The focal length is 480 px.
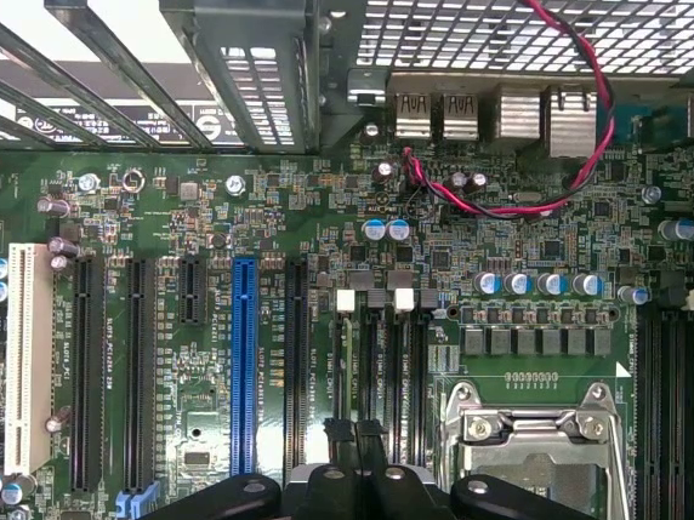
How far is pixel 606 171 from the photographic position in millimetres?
201

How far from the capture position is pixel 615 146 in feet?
0.663

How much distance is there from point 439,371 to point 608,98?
0.127 meters

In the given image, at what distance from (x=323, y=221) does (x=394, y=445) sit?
0.095m

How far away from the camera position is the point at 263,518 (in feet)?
0.291

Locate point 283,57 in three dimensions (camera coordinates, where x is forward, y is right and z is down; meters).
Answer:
(0.102, -0.014, -0.044)

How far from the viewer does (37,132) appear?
0.167 metres

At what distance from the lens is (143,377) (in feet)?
0.616

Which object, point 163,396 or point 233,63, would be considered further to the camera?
point 163,396

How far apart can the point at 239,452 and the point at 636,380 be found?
0.165 meters

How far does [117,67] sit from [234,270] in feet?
0.298

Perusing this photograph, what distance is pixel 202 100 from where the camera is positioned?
0.134m

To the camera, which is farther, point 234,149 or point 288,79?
point 234,149

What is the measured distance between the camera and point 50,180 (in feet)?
0.615

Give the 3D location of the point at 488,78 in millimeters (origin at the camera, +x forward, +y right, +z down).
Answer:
(163, 48, -62)

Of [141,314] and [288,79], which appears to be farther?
[141,314]

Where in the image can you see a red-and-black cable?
[607, 98]

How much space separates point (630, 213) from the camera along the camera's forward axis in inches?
7.93

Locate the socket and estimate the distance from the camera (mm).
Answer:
(539, 447), 191 mm
